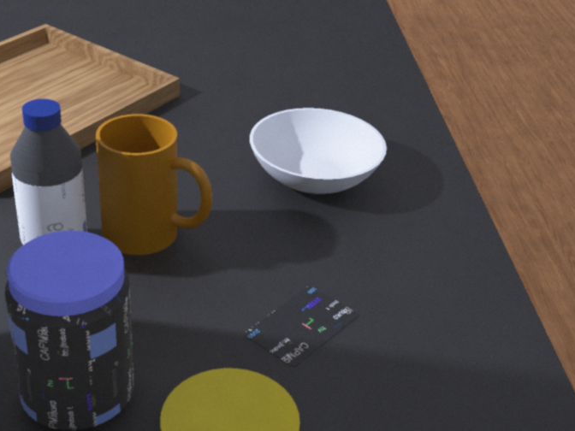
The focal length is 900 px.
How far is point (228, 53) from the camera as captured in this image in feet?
3.765

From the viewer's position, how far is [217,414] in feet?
2.136

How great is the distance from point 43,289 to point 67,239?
53 mm

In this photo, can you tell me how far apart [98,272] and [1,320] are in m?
0.177

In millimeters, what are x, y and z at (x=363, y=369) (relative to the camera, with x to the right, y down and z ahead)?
(59, 120, 705)

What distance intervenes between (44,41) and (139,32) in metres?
0.124

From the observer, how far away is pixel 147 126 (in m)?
0.799

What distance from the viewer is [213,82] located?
1080mm

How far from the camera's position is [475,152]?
2425mm

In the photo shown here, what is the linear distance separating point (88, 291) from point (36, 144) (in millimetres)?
196

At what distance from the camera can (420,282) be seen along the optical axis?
0.797 metres

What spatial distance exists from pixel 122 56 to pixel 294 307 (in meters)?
0.457

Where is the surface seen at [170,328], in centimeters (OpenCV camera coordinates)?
(-9.4, 9.2, 72.6)

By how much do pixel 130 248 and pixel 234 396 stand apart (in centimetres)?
19.5

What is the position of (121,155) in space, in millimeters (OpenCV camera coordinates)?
(-137, -50, 741)

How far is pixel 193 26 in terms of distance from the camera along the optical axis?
1.207m

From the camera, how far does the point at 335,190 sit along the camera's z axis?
2.864ft

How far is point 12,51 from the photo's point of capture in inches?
42.95
